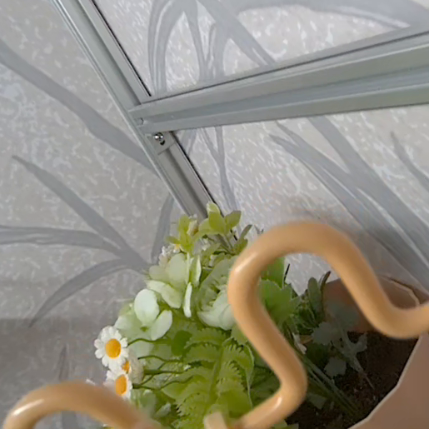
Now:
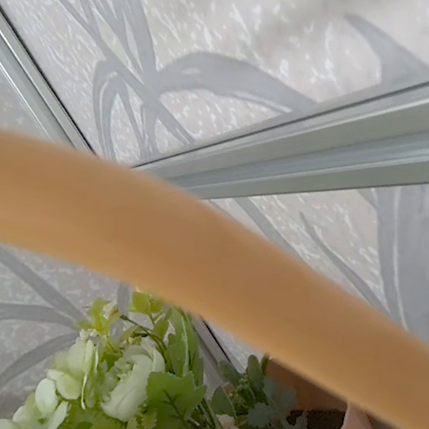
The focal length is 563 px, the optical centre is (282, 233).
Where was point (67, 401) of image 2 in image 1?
[170, 310]
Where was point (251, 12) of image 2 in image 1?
out of view
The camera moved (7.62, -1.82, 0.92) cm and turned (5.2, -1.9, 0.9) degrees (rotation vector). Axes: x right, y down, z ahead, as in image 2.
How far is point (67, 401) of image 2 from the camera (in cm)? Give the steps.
Match in image 1: (170, 310)
Lens distortion: small, but non-square pixels can throw off triangulation
Depth by eye ≈ 35.8 cm
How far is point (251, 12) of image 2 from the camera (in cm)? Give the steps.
Match in image 1: out of view, so can't triangulate
Depth by eye ≈ 29.6 cm
